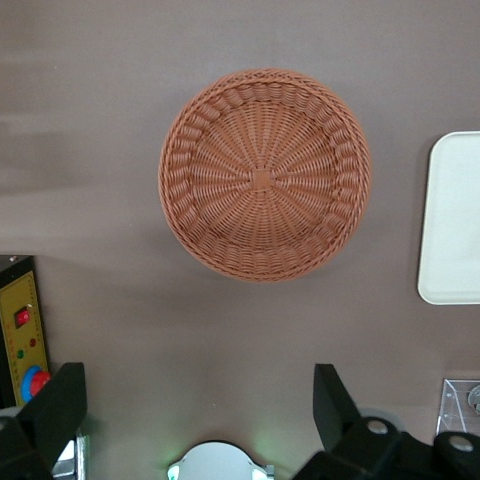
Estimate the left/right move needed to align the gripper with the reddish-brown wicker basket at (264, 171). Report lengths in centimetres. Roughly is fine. Right by 6 cm.
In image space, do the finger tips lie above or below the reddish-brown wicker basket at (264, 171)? Below.
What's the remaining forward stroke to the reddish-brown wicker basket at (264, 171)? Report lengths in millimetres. 433 mm.
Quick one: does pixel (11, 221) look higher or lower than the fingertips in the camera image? Higher.
